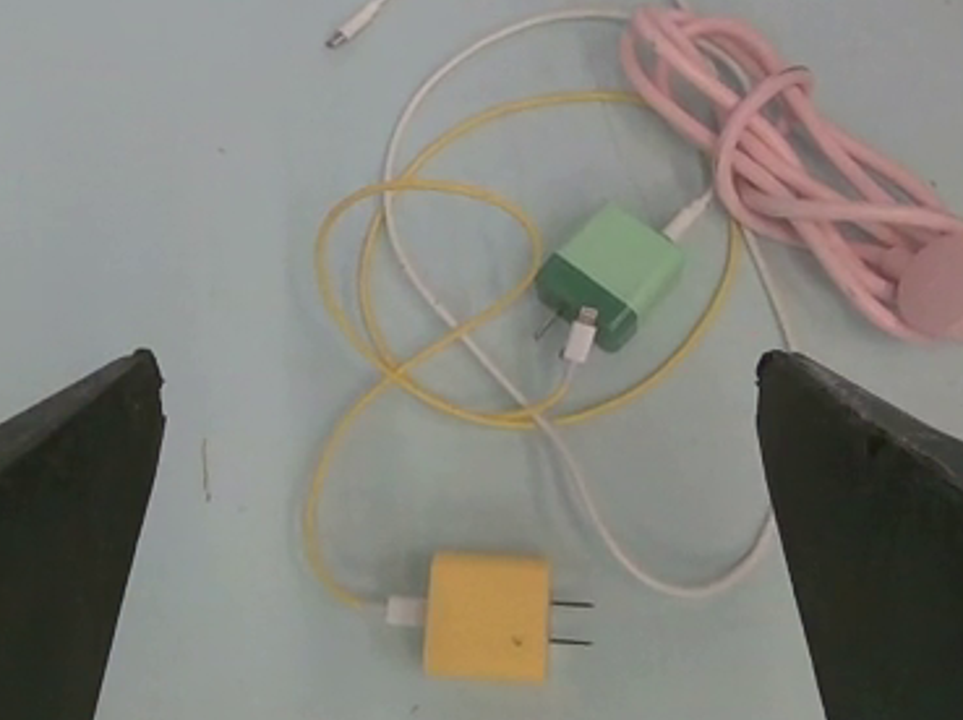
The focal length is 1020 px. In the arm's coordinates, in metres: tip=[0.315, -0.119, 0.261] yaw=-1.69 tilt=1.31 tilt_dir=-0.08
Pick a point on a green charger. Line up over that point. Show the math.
Green charger: at (619, 262)
Spot straight below the gripper: (564, 580)
Offset right in the picture ≈ 0.028 m
Offset up in the picture ≈ 0.112 m
Picture right, in the arm's axes = (cos(yaw), sin(yaw)) = (cos(-1.69), sin(-1.69)) = (-0.119, -0.993)
Picture up, in the arm's axes = (-sin(yaw), cos(yaw)) = (0.993, -0.119)
Move = offset right × picture right + offset up × picture up = 0.028 × (-0.119, -0.993) + 0.112 × (0.993, -0.119) = (0.108, -0.041) m
New position = tip + move = (0.315, -0.119) + (0.108, -0.041) = (0.423, -0.160) m
Distance to move = √(0.108² + (-0.041)²) = 0.116 m
Lined up already (within 0.02 m)? 0.116 ≥ 0.02, so no
